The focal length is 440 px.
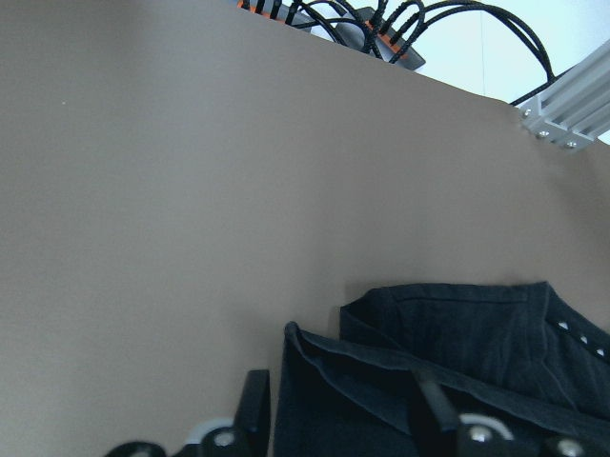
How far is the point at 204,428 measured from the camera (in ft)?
0.360

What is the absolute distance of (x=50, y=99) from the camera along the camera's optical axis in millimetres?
281

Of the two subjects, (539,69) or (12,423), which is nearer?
(12,423)

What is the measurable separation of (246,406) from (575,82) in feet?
1.244

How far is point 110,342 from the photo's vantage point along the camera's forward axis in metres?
0.245

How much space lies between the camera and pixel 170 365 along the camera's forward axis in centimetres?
25.1

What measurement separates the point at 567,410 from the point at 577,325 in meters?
0.073

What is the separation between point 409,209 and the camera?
1.126 feet

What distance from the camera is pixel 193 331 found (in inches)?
10.26

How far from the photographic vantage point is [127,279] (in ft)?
0.851

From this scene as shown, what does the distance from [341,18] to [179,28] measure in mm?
169

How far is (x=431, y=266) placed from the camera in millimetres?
332

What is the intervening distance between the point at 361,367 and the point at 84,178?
203 mm

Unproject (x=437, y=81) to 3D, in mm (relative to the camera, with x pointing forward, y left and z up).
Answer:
(402, -119, 136)

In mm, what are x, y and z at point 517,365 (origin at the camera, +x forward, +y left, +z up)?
(312, -149, -95)

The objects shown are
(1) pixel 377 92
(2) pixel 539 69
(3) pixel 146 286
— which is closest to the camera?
(3) pixel 146 286

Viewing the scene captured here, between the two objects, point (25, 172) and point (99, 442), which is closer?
point (99, 442)

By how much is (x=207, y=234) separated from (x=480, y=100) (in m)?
0.285

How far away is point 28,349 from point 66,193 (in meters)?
0.091

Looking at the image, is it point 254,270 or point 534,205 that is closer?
point 254,270

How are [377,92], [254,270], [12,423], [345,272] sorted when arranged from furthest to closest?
[377,92] > [345,272] > [254,270] > [12,423]

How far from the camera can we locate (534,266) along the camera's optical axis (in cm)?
36.6

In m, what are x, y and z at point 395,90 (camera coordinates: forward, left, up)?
(0.382, -0.077, 0.121)
